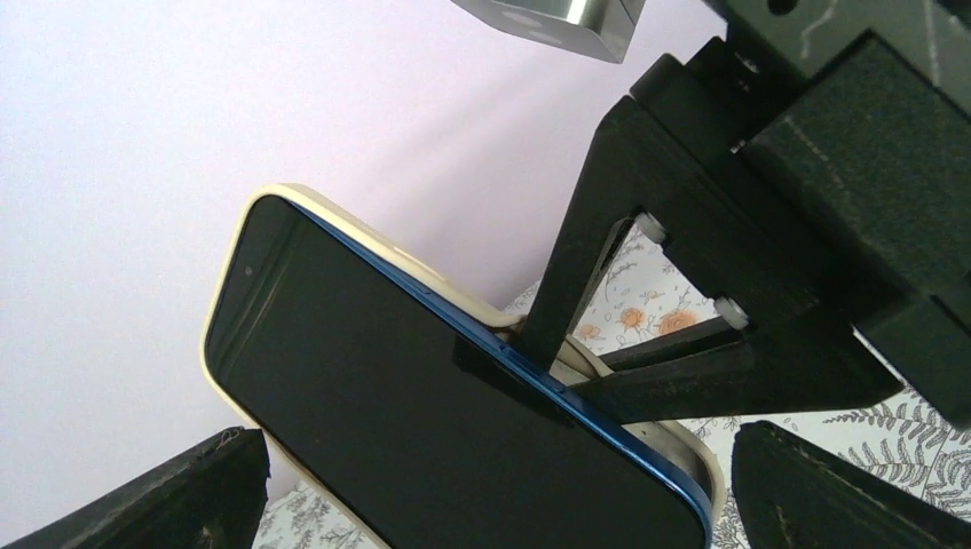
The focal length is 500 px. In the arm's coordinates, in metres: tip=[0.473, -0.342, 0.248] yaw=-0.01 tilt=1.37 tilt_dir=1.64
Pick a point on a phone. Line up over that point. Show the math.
Phone: at (456, 448)
Spot straight below the gripper: (550, 529)
Error right in the image ≈ -0.019 m
Error up in the image ≈ 0.018 m
Image right, in the arm's axes = (cos(yaw), sin(yaw)) = (cos(-0.01), sin(-0.01)) = (1.000, -0.010)
Image up, in the arm's axes = (-sin(yaw), cos(yaw)) = (0.010, 1.000)
Move = error right * image right + error up * image up = -0.019 * (1.000, -0.010) + 0.018 * (0.010, 1.000) = (-0.019, 0.018) m
New position = tip + move = (0.473, -0.342) + (-0.019, 0.018) = (0.454, -0.324) m
Length of the move = sqrt((-0.019)^2 + 0.018^2) = 0.026 m
Already lined up (within 0.02 m)? 0.026 >= 0.02, so no
